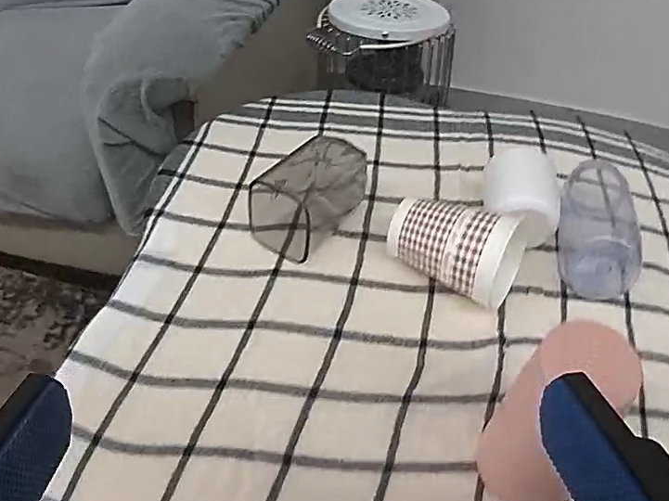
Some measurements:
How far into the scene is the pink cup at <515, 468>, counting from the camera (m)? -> 0.280 m or so.
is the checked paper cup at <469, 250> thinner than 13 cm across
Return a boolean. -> true
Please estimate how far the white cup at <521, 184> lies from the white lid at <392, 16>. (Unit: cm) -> Somewhere around 41.8 cm.
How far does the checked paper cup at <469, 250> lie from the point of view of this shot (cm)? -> Approximately 39.0 cm.
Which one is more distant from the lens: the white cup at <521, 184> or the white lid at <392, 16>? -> The white lid, I'd say.
